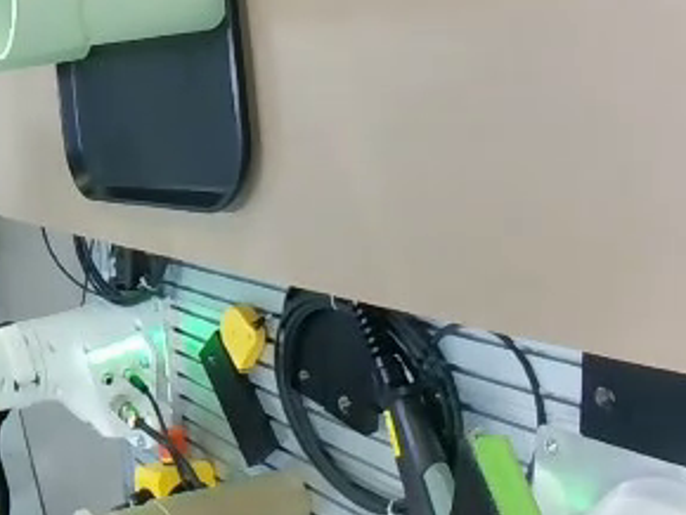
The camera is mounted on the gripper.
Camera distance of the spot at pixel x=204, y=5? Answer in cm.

56.0 cm

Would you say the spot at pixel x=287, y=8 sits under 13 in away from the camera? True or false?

false

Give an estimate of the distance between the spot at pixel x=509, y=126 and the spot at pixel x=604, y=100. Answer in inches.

2.2 in

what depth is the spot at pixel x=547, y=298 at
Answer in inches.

16.0 in

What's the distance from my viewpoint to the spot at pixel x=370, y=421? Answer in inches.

29.5 in

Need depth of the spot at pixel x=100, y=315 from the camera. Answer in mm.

1085 mm

